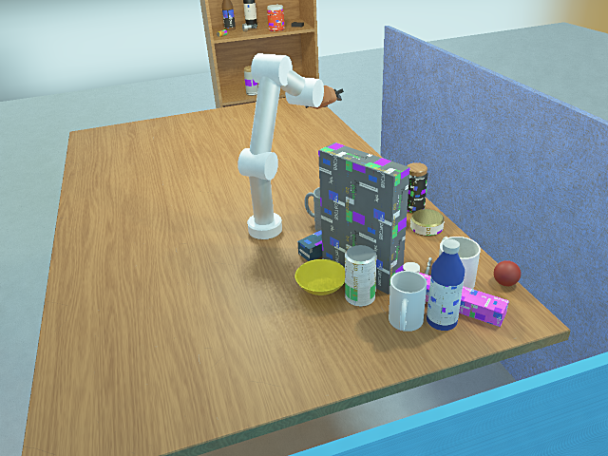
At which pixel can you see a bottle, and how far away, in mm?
(446, 288), 998 mm

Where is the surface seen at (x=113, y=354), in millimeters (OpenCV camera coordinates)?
(-383, 255, 1049)

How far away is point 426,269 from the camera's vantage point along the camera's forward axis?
47.91 inches

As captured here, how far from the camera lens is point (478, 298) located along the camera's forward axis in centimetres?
107.7

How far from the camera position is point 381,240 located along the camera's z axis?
3.604 ft

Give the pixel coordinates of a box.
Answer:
(363, 207)

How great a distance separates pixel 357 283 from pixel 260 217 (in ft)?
1.21

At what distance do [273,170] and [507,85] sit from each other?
32.03 inches

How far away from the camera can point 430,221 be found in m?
1.33

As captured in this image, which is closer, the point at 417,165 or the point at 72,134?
the point at 417,165

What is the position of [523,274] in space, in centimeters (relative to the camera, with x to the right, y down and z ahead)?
(72.1, 15.1, 171.0)

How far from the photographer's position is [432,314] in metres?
1.05

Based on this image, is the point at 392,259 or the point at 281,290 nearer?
the point at 392,259

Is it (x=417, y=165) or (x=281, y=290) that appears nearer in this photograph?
(x=281, y=290)

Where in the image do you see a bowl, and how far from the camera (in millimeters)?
[320, 276], 1218 millimeters

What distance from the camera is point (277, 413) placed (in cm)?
91.0

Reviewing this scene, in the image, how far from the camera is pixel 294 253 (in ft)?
4.30

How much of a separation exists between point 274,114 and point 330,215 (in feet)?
0.95

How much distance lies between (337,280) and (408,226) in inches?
11.95

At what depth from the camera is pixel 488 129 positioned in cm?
172.7

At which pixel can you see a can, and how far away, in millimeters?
(427, 222), 1331 millimeters
